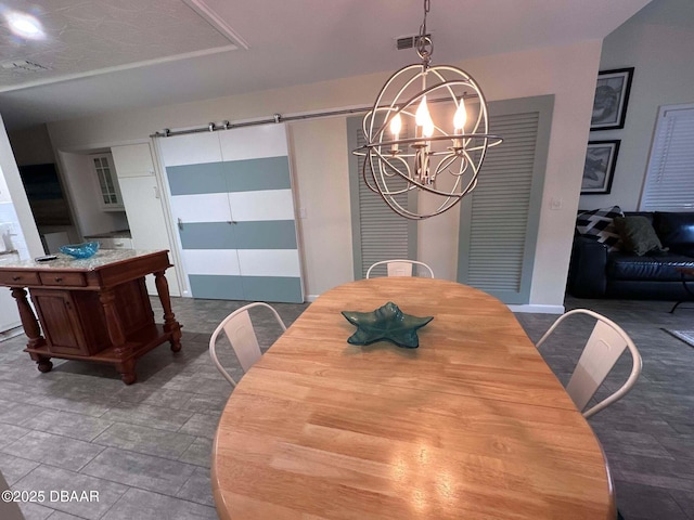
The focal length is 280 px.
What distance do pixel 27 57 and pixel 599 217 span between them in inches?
225

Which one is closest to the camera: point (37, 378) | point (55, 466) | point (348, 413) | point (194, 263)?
point (348, 413)

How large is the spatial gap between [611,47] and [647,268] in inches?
100

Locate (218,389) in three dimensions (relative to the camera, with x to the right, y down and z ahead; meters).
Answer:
(-0.92, 0.92, 1.99)

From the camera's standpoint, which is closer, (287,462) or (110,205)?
(287,462)

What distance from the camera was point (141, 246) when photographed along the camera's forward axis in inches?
153

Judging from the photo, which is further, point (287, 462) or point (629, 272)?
point (629, 272)

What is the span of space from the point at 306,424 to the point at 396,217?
8.14 feet

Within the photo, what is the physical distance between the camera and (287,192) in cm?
315

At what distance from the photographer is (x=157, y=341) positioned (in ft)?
7.60

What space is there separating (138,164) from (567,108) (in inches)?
186

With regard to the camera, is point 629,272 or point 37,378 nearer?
point 37,378

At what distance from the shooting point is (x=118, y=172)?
364 centimetres

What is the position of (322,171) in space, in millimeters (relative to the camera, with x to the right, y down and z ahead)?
(-270, -977, 3082)

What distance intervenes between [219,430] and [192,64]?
9.22ft

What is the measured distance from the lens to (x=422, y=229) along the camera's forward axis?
117 inches

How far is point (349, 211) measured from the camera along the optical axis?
10.2 feet

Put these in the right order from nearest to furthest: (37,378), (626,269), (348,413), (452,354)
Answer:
1. (348,413)
2. (452,354)
3. (37,378)
4. (626,269)

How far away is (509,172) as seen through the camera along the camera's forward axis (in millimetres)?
2639

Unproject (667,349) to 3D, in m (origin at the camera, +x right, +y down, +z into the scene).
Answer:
(2.53, 0.71, 2.20)

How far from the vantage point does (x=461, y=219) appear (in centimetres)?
281

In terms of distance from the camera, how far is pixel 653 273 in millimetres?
2857

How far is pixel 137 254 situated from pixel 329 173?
1.92 meters
